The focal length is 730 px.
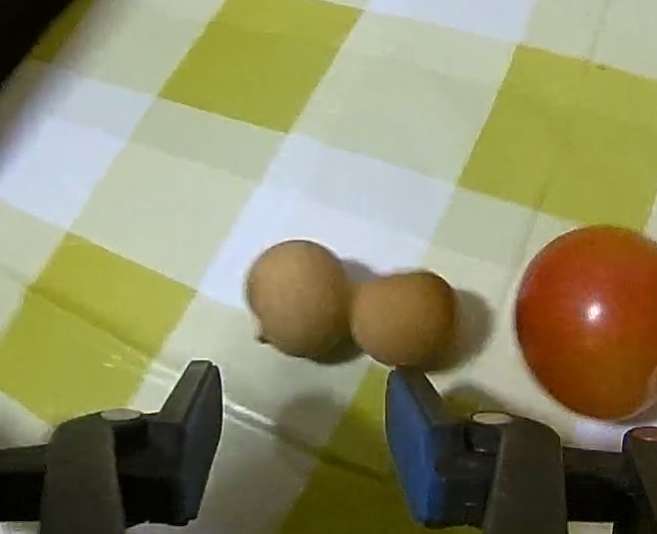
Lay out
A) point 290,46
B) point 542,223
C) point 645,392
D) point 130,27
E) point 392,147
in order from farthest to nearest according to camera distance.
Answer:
point 130,27
point 290,46
point 392,147
point 542,223
point 645,392

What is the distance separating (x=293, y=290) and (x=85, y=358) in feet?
0.24

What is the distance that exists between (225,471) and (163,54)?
0.499ft

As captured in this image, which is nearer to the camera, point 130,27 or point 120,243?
point 120,243

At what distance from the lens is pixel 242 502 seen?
0.593ft

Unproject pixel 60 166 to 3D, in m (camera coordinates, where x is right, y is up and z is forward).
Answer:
(-0.093, 0.034, 0.246)

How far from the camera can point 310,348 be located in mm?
184

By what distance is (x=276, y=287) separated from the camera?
0.18 metres

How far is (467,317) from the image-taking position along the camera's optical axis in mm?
190

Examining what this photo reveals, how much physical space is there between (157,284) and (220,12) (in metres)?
0.11

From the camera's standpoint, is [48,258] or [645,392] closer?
[645,392]

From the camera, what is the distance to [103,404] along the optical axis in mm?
202

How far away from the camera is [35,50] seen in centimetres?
27.6

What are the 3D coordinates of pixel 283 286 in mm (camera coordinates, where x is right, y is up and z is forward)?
(-11, -5, 180)

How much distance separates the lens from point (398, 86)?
0.746 ft

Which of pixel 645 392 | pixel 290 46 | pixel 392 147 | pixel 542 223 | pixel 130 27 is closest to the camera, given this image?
pixel 645 392

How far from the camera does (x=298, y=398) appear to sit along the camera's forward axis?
19.0cm

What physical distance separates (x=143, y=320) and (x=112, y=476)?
0.13 meters

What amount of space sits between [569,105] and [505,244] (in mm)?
50

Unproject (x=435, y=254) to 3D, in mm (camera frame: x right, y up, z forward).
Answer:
(29, 3, 200)

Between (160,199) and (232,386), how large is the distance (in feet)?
0.23

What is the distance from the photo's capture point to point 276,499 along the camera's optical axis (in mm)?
180

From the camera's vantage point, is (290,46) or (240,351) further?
(290,46)
